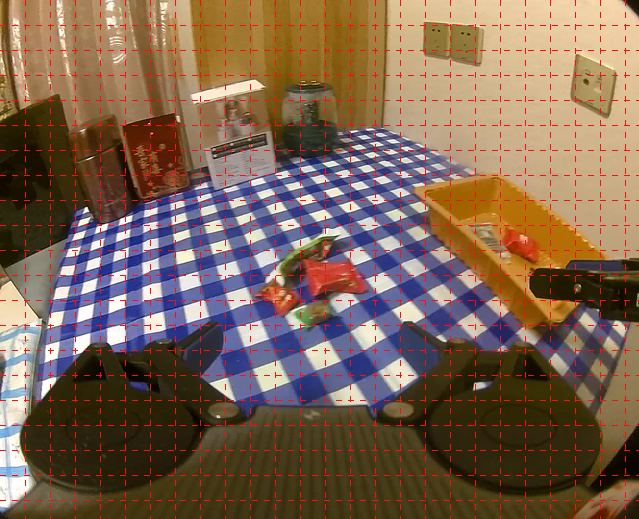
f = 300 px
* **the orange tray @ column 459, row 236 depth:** 35.0 cm
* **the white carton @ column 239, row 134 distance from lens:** 50.9 cm
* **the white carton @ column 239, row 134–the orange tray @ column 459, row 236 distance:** 41.1 cm
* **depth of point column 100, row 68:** 90.9 cm
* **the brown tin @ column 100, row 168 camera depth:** 42.7 cm
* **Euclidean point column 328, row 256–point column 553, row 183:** 46.1 cm
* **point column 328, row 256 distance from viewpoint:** 39.5 cm
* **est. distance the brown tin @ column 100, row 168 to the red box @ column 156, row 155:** 11.3 cm
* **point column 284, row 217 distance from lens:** 47.2 cm
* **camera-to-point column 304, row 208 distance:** 48.8 cm
